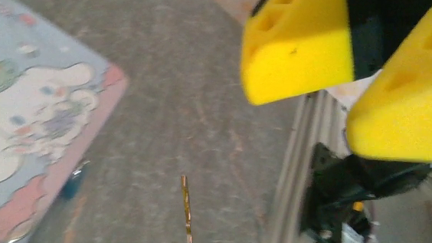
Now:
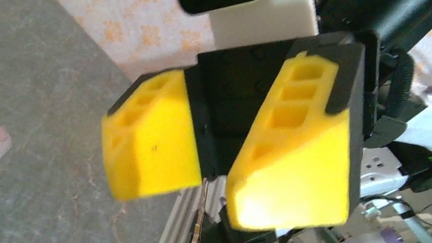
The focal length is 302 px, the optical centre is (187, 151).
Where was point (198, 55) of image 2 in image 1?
moved
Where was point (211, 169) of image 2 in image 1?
moved
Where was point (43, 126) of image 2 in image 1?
[149, 67]
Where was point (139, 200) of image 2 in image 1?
[253, 137]
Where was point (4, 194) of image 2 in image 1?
[126, 137]
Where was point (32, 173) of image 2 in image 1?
[147, 115]
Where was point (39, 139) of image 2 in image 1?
[148, 81]
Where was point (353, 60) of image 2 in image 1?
moved
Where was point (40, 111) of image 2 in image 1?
[144, 53]
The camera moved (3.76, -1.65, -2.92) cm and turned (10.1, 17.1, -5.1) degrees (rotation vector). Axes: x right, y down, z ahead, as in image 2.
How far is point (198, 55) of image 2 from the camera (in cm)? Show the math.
Match in image 1: it moved, so can't triangulate
Depth ≈ 15.0 cm
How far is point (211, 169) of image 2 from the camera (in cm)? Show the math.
Match in image 1: it moved, so can't triangulate
Depth ≈ 16.5 cm
